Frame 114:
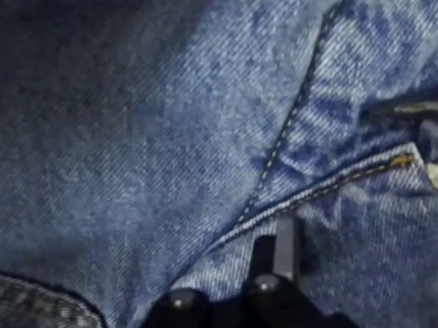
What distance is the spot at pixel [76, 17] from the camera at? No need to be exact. ~147 mm
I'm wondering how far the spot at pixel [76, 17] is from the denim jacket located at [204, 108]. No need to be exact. ~41 mm
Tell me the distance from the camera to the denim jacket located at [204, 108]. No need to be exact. ~147 mm
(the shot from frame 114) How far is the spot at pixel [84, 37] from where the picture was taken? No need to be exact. ~147 mm
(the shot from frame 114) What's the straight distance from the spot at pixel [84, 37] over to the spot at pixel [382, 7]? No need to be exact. ~81 mm
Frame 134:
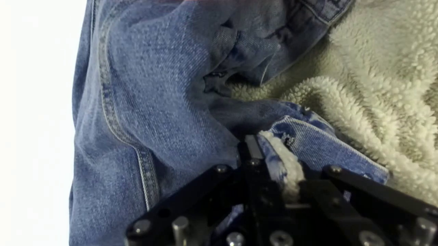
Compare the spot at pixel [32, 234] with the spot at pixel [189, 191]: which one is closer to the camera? The spot at pixel [189, 191]
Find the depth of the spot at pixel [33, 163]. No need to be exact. ~332 mm
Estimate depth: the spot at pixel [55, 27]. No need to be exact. ~336 mm
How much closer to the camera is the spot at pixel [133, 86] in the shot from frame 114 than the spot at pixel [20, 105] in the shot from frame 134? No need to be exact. 191 mm
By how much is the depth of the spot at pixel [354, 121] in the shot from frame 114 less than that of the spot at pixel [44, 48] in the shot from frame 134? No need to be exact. 192 mm
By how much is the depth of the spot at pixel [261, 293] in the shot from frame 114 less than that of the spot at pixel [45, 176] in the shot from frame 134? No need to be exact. 212 mm
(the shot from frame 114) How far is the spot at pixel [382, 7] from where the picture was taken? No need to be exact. ~136 mm
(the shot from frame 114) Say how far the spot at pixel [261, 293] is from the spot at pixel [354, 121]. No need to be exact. ~59 mm
